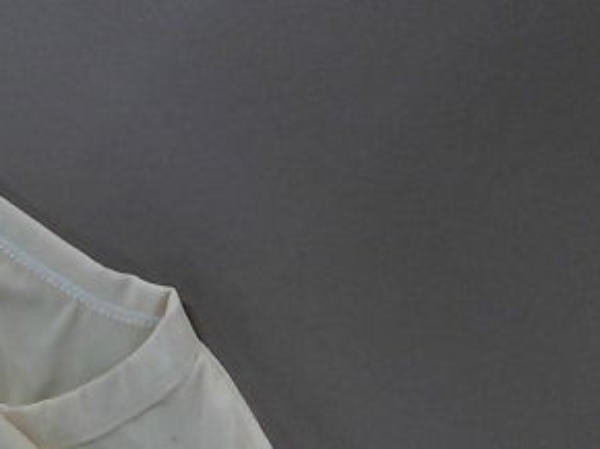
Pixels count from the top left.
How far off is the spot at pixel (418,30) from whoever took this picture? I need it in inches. 13.1 in
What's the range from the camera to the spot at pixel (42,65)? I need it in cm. 33.6 cm
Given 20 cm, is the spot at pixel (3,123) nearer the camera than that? Nope
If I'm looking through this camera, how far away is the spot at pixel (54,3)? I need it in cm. 33.6 cm
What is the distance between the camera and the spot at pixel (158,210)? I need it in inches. 13.2 in
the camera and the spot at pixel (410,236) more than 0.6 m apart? Nope
